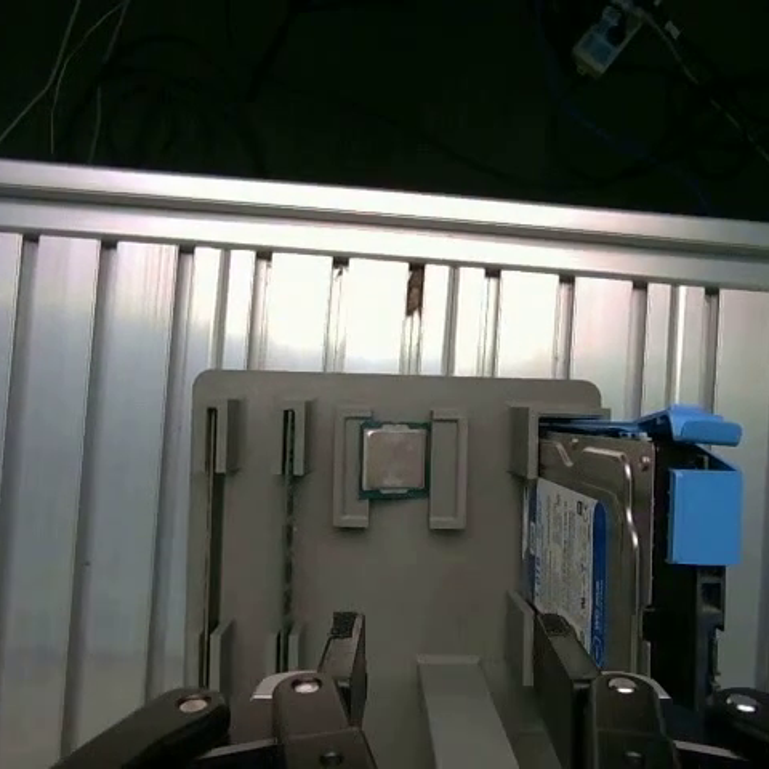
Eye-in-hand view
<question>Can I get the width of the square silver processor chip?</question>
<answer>1.2 in</answer>
